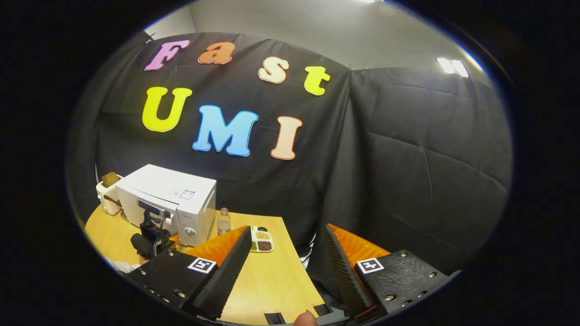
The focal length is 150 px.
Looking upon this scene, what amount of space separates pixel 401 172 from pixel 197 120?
41.34 inches

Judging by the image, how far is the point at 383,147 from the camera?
0.650 metres

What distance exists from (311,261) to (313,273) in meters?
0.121

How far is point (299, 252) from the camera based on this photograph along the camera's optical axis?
43.55 inches

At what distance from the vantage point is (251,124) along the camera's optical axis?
767 millimetres

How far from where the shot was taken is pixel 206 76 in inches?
24.02

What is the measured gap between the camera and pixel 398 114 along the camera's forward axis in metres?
0.586

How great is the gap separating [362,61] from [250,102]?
108.6 cm

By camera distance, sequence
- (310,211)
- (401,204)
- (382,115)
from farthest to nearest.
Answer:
(310,211) > (382,115) > (401,204)

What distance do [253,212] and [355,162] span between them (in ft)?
2.296

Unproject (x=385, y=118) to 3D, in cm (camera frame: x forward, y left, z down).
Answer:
(65.9, -51.8, -27.7)

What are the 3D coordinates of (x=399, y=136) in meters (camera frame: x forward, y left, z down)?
(0.579, -0.536, -0.153)

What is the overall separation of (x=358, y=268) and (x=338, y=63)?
136.3cm

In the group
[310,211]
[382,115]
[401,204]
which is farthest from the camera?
[310,211]

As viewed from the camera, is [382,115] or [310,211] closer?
[382,115]

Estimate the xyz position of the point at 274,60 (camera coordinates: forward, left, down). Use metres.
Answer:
(0.747, 0.099, -0.755)

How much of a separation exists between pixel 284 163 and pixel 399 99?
801mm

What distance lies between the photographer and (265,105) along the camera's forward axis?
78.1cm

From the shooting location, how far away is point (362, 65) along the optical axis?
90.9 cm

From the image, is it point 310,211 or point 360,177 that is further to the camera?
point 310,211

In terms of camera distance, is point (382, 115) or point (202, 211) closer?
point (202, 211)

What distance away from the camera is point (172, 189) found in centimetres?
41.7

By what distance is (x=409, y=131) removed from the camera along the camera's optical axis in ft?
1.741
